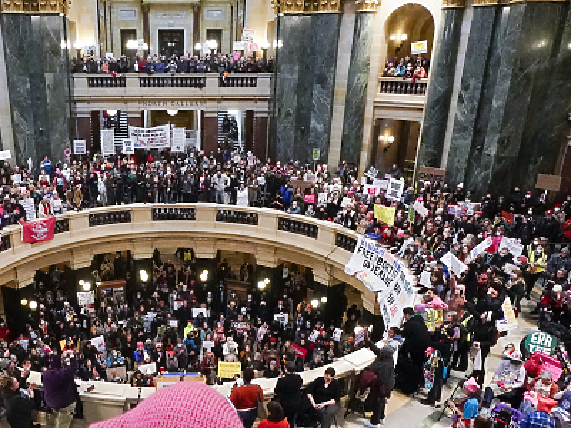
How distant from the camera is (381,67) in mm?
24745

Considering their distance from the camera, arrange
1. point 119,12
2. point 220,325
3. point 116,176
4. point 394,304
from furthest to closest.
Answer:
point 119,12 → point 116,176 → point 220,325 → point 394,304

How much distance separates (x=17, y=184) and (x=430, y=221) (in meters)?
13.8

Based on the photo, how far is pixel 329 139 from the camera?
24871 mm

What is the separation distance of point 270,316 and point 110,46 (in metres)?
29.1

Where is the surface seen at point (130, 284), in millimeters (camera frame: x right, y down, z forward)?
(-5919, 2682, 19677)

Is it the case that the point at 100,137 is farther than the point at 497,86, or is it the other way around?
the point at 100,137

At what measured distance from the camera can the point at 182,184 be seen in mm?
20073

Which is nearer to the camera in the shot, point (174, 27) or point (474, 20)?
point (474, 20)

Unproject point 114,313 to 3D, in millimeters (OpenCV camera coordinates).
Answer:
(-5392, 3118, 16144)

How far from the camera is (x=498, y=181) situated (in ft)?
66.9

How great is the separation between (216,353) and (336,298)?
5.74 meters

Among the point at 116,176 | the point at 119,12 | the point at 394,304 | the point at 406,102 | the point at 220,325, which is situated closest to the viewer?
the point at 394,304

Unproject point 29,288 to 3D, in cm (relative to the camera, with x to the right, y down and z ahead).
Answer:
(-888, 257, 1733)

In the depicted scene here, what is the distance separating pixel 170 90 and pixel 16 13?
712cm

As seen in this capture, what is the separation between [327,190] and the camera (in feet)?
65.5

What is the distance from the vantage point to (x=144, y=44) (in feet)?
123

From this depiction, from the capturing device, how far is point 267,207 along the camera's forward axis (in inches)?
796

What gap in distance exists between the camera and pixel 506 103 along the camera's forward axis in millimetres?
20001

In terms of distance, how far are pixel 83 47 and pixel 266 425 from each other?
1031 inches

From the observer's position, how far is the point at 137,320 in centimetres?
1559

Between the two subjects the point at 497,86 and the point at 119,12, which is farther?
the point at 119,12

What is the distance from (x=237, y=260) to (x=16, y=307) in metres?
8.95
